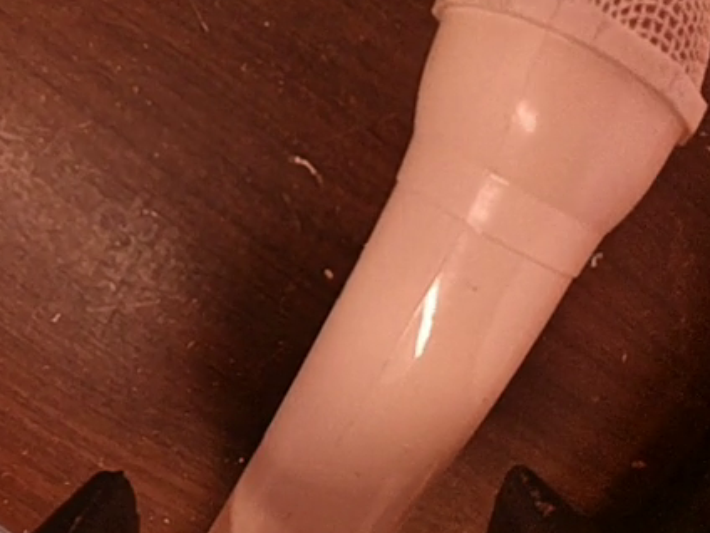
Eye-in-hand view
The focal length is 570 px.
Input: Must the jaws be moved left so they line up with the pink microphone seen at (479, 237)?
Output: Nope
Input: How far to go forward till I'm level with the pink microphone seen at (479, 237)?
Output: Approximately 1.0 centimeters
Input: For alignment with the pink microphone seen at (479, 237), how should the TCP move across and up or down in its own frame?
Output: Right by 2.4 centimeters, then up by 4.9 centimeters
